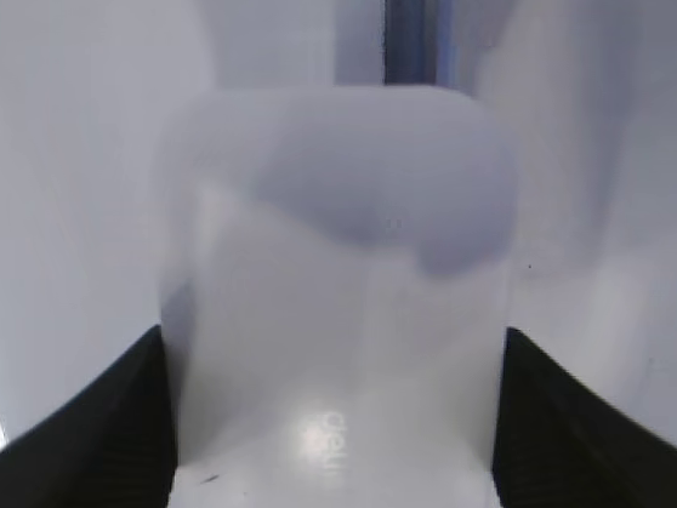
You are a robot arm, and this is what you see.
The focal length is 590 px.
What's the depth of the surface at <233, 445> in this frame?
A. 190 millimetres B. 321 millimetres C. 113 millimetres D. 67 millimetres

C.

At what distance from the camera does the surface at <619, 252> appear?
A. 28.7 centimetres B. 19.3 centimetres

B.

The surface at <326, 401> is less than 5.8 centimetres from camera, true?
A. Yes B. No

B.

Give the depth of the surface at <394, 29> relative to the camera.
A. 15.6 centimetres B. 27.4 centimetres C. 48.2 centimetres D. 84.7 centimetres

A.

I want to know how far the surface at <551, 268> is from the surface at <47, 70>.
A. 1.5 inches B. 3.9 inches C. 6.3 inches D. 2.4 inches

C.

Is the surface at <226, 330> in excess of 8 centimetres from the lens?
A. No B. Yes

B.

